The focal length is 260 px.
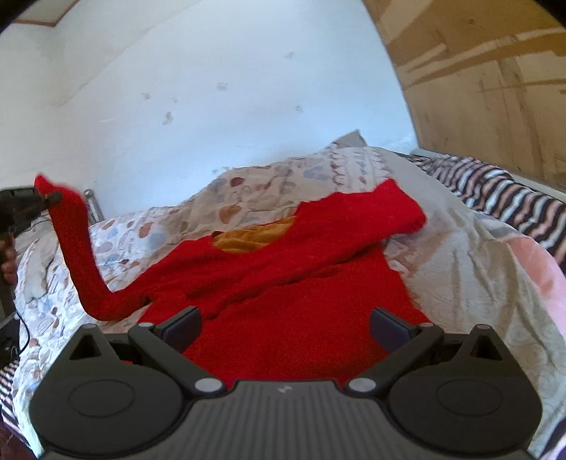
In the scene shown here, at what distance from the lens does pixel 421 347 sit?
0.07 meters

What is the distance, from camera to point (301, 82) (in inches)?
49.64

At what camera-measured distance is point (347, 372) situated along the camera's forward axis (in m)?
0.14

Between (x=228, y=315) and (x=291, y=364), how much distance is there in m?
0.10

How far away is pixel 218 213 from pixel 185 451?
61.8 cm

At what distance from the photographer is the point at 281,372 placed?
15.5cm

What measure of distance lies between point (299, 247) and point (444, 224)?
20.4 centimetres

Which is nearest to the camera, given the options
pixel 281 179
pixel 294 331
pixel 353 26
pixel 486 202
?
pixel 294 331

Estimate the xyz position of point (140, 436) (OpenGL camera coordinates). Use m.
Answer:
(-0.028, -0.037, -0.035)

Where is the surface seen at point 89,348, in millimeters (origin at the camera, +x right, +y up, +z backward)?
(-68, -35, -67)

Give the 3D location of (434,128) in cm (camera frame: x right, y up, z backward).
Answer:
(71.4, 56.8, -102.4)

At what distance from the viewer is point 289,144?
1.41 m

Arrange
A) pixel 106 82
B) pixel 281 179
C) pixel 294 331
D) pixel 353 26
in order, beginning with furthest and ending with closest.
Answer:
1. pixel 106 82
2. pixel 353 26
3. pixel 281 179
4. pixel 294 331

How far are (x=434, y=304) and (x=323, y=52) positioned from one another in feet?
4.95

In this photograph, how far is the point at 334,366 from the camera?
14.2 centimetres

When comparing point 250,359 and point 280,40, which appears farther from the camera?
point 280,40

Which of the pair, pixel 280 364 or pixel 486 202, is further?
pixel 486 202

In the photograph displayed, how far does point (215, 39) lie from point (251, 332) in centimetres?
168.4

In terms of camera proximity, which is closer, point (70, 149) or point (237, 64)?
point (237, 64)

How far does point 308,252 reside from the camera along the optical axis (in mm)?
327

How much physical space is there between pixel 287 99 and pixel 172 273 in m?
1.25

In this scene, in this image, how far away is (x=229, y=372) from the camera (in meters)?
0.17

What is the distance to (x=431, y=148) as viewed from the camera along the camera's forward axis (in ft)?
3.75
